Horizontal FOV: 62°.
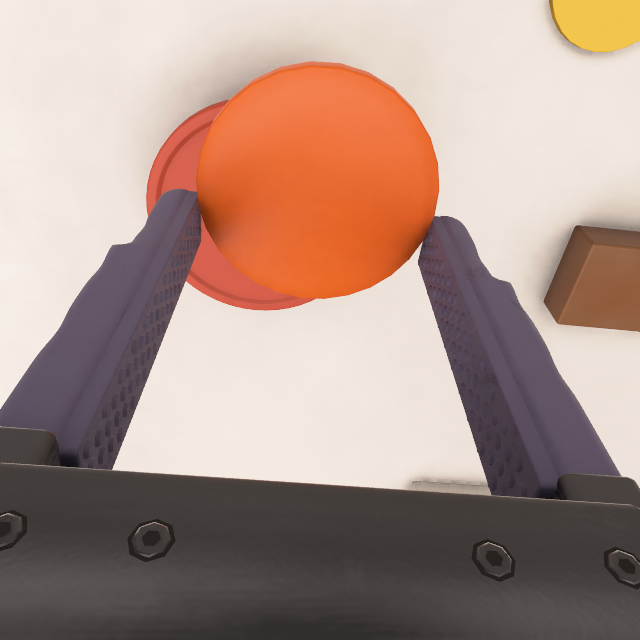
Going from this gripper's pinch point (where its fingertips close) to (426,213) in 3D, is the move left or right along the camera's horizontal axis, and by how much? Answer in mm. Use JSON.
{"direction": "right", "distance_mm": 33}

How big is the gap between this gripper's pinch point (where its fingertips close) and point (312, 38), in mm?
164

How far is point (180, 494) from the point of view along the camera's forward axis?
61 millimetres

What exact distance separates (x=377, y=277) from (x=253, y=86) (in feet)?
0.22

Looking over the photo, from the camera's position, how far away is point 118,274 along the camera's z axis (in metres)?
0.12

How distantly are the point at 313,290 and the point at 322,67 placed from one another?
65 mm

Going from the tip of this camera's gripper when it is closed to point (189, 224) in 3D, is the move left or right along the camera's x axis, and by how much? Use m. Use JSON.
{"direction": "left", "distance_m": 0.034}

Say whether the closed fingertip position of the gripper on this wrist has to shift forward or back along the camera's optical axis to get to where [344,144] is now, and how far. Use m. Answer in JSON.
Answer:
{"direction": "back", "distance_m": 0.023}

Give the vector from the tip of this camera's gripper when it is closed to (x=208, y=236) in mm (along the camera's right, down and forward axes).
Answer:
(-57, -15, 114)

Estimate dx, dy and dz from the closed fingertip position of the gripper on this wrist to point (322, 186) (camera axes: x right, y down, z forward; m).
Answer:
(0.003, -0.009, -0.016)

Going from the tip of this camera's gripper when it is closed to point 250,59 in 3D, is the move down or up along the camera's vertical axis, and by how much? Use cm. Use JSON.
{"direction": "up", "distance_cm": 11.0}

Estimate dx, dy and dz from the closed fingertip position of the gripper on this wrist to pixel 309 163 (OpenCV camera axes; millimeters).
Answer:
(-1, -14, -20)

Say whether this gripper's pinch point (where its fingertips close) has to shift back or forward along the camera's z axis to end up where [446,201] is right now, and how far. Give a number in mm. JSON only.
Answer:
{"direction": "forward", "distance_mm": 165}

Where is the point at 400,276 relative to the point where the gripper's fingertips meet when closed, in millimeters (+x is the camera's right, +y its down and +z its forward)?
(57, -1, 196)

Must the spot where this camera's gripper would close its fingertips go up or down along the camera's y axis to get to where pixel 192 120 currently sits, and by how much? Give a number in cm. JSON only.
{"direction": "up", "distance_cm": 6.3}

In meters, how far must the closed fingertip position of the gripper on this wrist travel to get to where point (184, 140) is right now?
0.12

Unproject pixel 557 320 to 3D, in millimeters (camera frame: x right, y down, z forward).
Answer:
(156, 0, 351)

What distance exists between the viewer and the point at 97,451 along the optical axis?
0.282ft

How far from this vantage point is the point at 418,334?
39.0 cm

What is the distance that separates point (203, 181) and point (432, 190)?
6.5 cm
